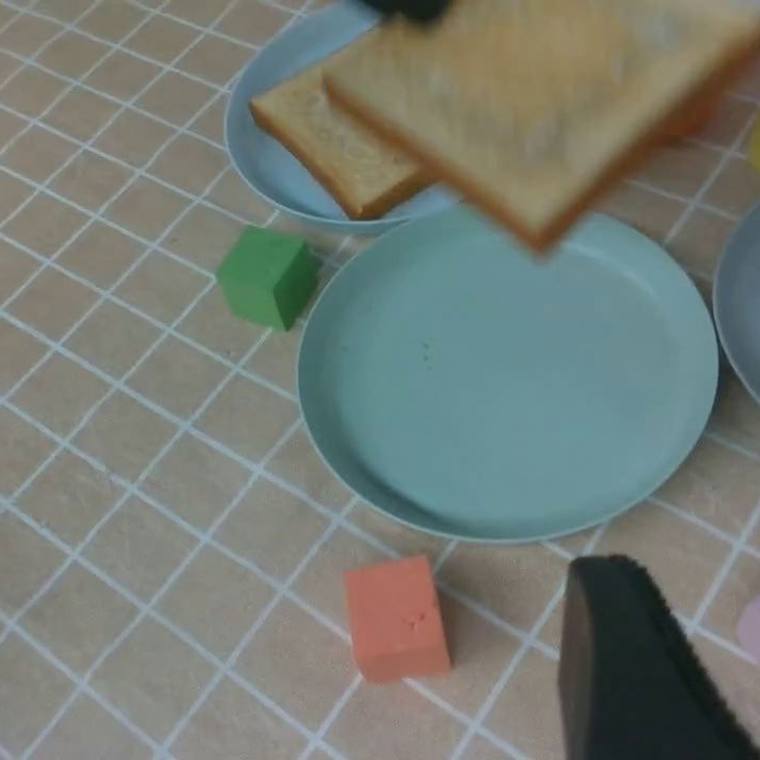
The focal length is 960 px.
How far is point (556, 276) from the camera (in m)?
0.472
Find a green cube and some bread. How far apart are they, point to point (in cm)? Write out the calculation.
Green cube: at (267, 270), depth ~ 47.3 cm
Bread: at (371, 177), depth ~ 51.3 cm
Offset in the image plane ~ 7.6 cm
Depth offset = 51.3 - 47.3 = 4.0 cm
Distance = sqrt(offset in the image plane**2 + depth offset**2) = sqrt(7.6**2 + 4.0**2) = 8.6 cm
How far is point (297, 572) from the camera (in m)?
0.417
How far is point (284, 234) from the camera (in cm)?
48.4
